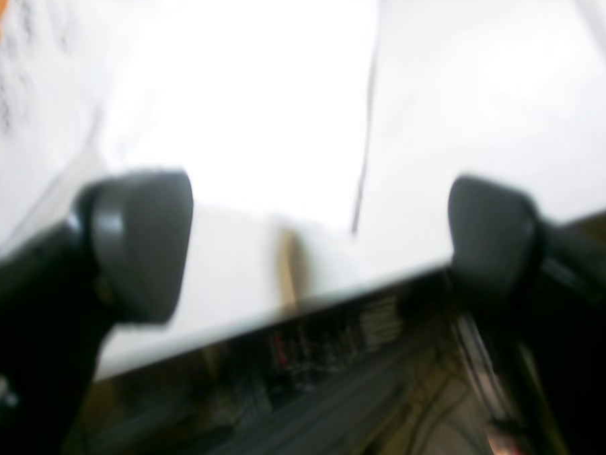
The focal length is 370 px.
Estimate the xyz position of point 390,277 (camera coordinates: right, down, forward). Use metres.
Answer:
(0.033, 0.019, 0.138)

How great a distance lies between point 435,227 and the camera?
0.411ft

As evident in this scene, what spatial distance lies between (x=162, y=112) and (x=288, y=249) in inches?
4.60

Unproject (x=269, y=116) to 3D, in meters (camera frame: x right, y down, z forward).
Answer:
(-0.015, -0.050, 0.166)

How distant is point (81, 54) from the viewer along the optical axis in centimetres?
26.9

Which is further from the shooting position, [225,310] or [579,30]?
[225,310]

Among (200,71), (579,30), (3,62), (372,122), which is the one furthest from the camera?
(3,62)

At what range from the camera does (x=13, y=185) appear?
0.39 metres

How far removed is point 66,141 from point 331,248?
261mm

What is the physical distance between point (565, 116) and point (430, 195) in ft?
0.14

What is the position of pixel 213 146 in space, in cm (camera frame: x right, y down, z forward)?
(-4.6, -4.2, 19.1)

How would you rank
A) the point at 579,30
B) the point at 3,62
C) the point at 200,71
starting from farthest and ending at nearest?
the point at 3,62 → the point at 200,71 → the point at 579,30

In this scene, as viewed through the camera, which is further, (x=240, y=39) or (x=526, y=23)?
(x=240, y=39)

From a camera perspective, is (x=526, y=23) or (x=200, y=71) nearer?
(x=526, y=23)

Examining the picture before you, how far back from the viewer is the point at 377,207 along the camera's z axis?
13.8cm

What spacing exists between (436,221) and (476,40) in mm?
59

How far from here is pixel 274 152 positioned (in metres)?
0.17

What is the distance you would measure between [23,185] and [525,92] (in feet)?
1.41

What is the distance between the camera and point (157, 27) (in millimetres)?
211

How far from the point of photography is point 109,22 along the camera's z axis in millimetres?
241

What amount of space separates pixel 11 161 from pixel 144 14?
277mm

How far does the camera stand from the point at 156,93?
0.22 metres

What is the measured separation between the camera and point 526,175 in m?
0.11
